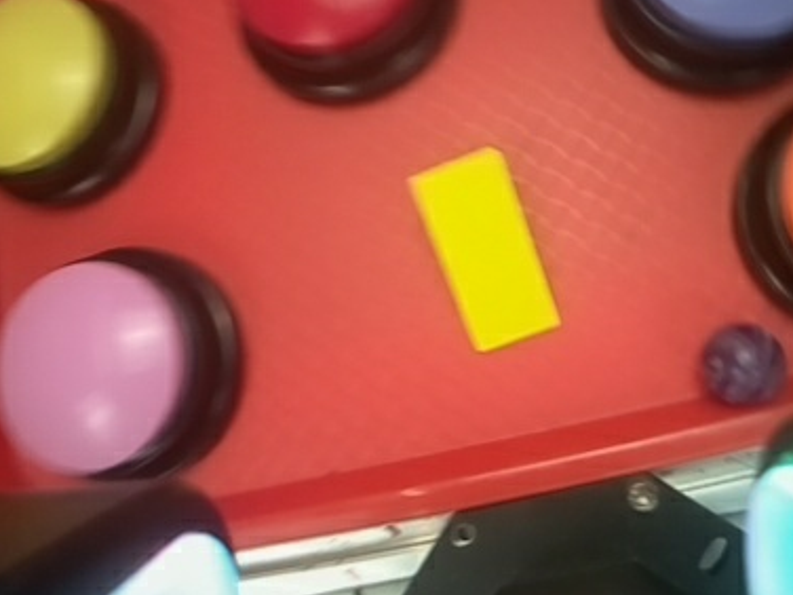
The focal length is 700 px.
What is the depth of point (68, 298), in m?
0.228
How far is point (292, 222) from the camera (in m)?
0.257
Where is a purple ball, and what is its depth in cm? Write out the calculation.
Pixel: (743, 361)
Edge pixels: (701, 365), (785, 365)
Size in pixels = 785 - 701 = 84 px
Actual size ≈ 2.6 cm
Depth = focal length * actual size / size in pixels = 700 * 2.6 / 84 = 21.7 cm
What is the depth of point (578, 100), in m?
0.255
